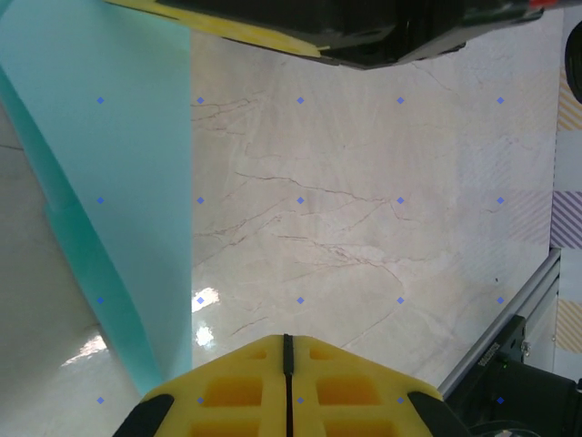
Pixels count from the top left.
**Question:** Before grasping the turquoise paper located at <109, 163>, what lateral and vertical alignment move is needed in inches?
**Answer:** 2.0 inches to the left, then 1.6 inches up

